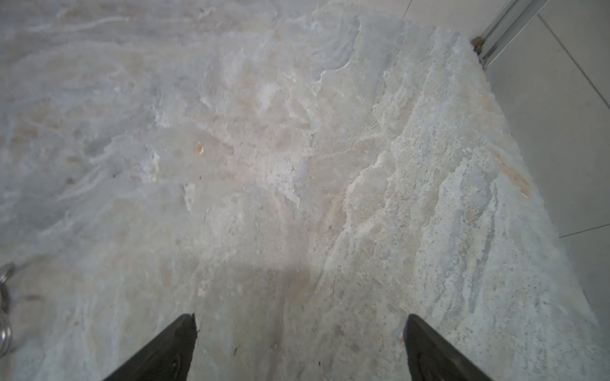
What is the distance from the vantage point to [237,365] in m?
0.124

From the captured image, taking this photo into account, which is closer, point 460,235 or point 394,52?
point 460,235

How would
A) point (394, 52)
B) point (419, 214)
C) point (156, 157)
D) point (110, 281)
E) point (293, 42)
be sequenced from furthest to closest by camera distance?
point (394, 52) > point (293, 42) > point (419, 214) > point (156, 157) > point (110, 281)

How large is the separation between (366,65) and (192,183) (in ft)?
0.813

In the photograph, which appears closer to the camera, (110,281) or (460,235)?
(110,281)

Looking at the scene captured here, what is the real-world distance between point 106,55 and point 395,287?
1.054ft

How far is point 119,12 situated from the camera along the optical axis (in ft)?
0.762

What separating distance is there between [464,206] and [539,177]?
18.5cm

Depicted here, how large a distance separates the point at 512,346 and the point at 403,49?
1.091 feet

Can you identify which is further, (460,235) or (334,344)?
(460,235)

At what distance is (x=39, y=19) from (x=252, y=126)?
0.758 ft

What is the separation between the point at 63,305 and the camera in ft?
0.399

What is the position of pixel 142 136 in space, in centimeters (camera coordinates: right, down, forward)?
(-12.3, -5.3, 17.4)

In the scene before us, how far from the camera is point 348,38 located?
11.31 inches

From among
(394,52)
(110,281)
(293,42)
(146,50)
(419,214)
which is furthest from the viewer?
(394,52)

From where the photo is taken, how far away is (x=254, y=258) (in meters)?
0.150

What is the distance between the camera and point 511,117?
329 millimetres

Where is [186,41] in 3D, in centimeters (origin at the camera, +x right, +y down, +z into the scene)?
(-11.6, -16.6, 23.1)

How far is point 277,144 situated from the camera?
19.4 centimetres

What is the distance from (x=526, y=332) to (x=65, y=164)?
0.361 metres

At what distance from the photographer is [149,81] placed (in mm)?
200

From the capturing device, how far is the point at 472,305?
0.533 ft

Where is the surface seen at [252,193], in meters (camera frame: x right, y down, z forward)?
(-0.034, -0.008, 0.170)
